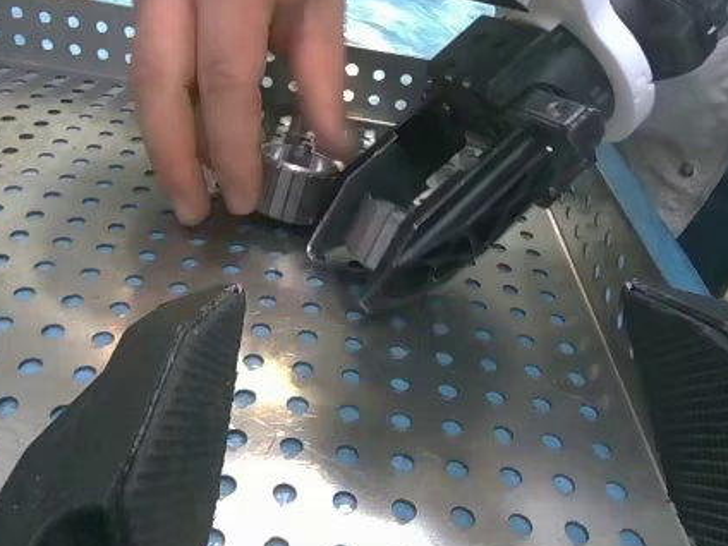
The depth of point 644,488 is 187 millimetres.
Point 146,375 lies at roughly 73 millimetres from the camera.
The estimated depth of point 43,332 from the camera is 196 millimetres.
